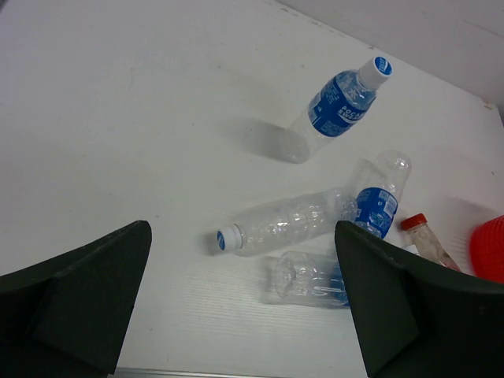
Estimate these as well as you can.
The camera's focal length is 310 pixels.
Query: Measured from the label near (376, 205), is the blue-labelled bottle near (336, 108) up or down in the camera frame?
Result: Up
Query: Say left or right: where is the blue-labelled bottle near (336, 108) relative to the gripper in the picture?
Result: Right
Query: Does 7 inches of forward motion overshoot the blue-labelled bottle near (336, 108), in terms of where the gripper's fingertips end up? Answer yes or no.
Result: No
Query: Would the label near (376, 205) need to move right to be level horizontally with the gripper, the gripper staying put? Answer yes or no.
Result: No
